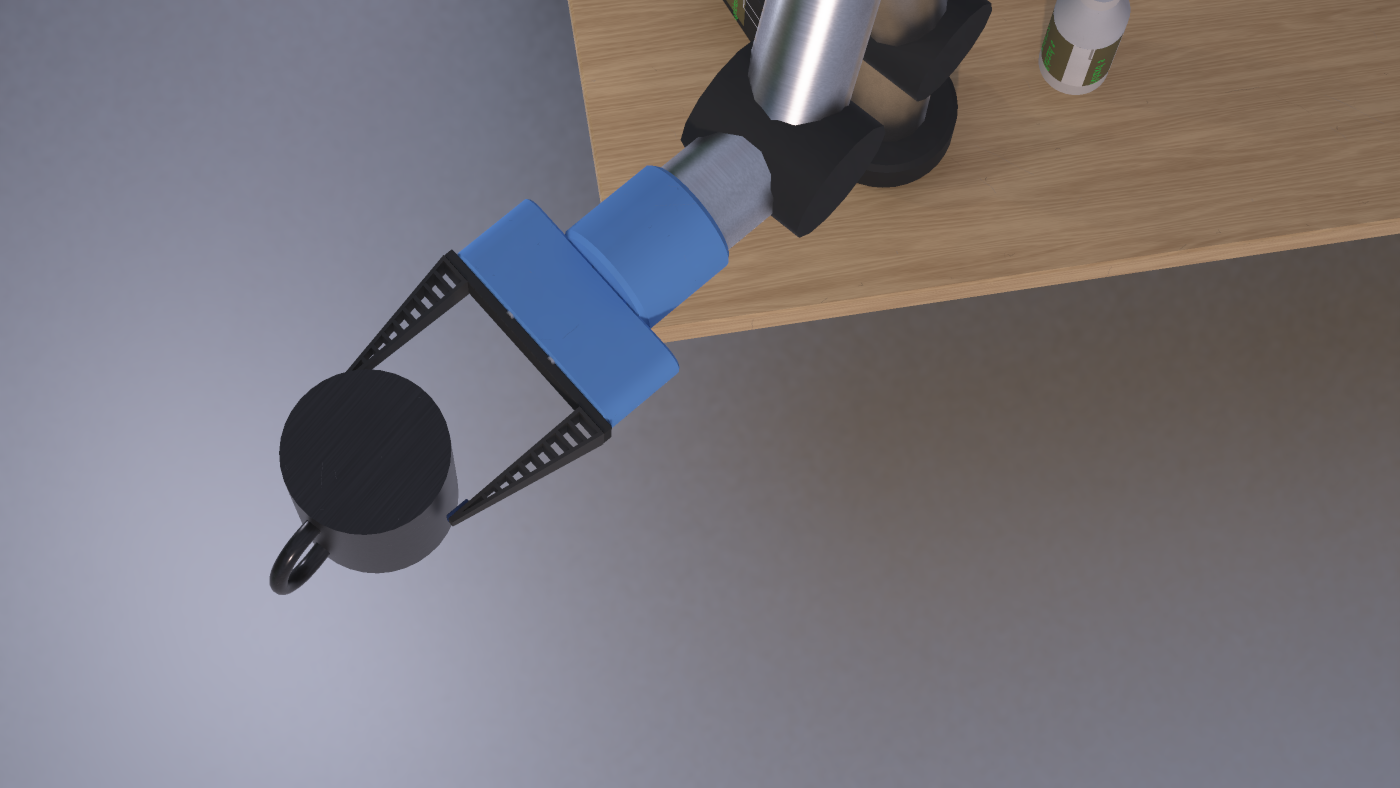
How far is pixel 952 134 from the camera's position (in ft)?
6.008

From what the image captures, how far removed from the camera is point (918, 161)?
1813 millimetres

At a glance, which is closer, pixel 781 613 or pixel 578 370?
pixel 578 370

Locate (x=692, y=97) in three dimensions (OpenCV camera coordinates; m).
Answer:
(-0.005, -0.211, 1.861)

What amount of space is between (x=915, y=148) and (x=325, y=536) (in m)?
0.612

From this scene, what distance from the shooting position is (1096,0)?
5.739 feet

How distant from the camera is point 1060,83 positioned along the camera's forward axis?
1856mm

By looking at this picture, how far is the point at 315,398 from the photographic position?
4.469ft

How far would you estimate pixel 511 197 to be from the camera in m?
2.596

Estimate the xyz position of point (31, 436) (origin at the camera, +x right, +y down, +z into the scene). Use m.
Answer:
(-0.643, 0.041, 2.512)

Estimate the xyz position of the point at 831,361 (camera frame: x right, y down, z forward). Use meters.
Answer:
(0.128, -0.032, 2.549)

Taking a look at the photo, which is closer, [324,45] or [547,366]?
[547,366]

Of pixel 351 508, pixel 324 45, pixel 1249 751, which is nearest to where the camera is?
pixel 351 508

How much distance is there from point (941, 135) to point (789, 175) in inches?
16.20

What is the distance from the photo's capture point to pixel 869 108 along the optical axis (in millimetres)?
1772

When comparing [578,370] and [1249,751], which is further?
[1249,751]

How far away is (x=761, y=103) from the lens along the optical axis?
142.9cm

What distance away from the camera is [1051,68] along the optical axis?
184.7 centimetres

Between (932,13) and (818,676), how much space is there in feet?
3.203

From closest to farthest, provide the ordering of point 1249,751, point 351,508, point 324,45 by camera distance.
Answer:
1. point 351,508
2. point 1249,751
3. point 324,45

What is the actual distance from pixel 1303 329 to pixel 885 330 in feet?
1.350

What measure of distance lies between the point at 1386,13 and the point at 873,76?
1.384ft

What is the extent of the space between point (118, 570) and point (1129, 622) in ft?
3.145
